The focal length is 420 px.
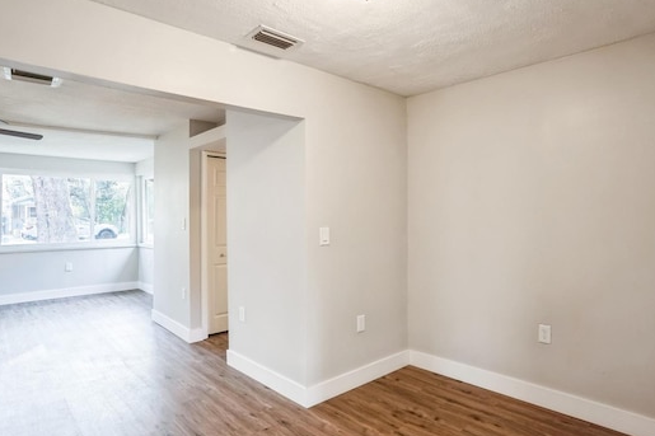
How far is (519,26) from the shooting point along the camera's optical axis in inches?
90.5

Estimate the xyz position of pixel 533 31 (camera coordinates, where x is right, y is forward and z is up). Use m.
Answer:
(1.20, 2.36, 1.08)

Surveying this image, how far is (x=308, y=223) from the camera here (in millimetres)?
3002

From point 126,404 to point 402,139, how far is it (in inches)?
118

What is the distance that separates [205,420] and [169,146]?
134 inches

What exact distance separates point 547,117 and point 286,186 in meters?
1.91

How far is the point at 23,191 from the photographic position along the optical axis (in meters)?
6.97

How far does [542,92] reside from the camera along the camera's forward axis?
2837 mm

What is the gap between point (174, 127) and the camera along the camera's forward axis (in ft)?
16.3

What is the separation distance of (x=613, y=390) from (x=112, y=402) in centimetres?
341

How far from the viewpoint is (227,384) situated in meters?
3.40

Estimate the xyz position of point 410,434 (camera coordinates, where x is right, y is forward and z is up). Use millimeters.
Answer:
(511, 2562, -1328)

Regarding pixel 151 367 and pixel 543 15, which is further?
pixel 151 367

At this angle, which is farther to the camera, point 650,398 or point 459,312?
point 459,312

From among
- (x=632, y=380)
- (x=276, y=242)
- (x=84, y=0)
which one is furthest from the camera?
(x=276, y=242)

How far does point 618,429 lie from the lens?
2.49 meters

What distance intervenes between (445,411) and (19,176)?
7.29 meters

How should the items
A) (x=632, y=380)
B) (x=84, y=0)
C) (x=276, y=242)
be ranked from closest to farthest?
(x=84, y=0)
(x=632, y=380)
(x=276, y=242)

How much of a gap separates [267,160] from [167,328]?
114 inches

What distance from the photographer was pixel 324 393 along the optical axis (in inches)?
121

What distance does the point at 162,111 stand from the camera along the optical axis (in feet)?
13.8

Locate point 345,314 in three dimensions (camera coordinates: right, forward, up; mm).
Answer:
(143, 3259, -751)

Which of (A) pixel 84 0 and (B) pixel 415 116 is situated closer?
(A) pixel 84 0
